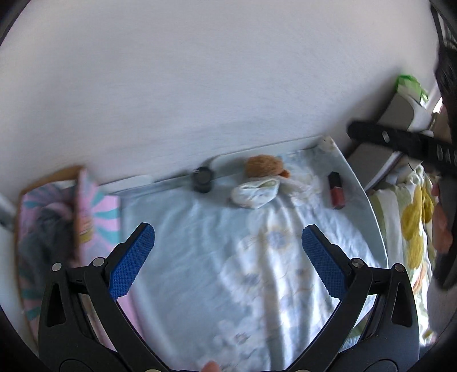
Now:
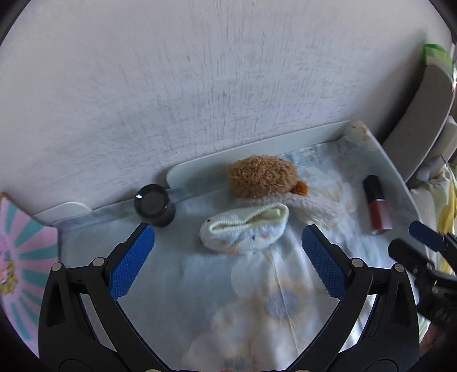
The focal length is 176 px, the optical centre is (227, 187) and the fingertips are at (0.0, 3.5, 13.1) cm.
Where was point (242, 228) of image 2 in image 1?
[255, 190]
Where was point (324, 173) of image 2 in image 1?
[301, 168]
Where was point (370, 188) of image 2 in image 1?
[332, 180]
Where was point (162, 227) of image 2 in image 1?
[205, 193]
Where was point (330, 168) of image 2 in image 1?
[306, 166]
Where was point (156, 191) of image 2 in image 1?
[206, 170]
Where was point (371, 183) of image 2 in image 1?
[333, 177]
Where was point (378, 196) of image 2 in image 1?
[337, 185]
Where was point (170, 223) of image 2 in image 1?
[210, 191]
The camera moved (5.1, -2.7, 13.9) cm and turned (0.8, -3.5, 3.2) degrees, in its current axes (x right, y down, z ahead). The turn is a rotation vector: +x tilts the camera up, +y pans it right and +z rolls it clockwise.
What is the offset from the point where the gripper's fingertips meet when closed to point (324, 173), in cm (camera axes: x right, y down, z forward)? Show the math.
Same point in image 1: (301, 168)
Lens distortion: too large to triangulate
Depth ≈ 21.8 cm
Right of the camera ≈ 13.4 cm
Down from the camera ≈ -2.0 cm
From the fingertips = (right, down, depth) - fingertips = (13.4, -2.0, 21.8) - (0.0, 3.5, 13.1) = (13.4, -5.5, 8.7) cm
If I closed now, would that point be between the fingertips? no
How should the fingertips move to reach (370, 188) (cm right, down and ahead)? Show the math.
Same point in image 1: (332, 180)
Lens distortion: too large to triangulate
Depth ≈ 19.1 cm
Right of the camera ≈ 20.4 cm
Down from the camera ≈ 0.1 cm
From the fingertips = (right, down, depth) - fingertips = (20.4, 0.1, 19.1) - (0.0, 3.5, 13.1) = (20.4, -3.4, 6.0) cm
If I closed now, would that point be between the fingertips? no
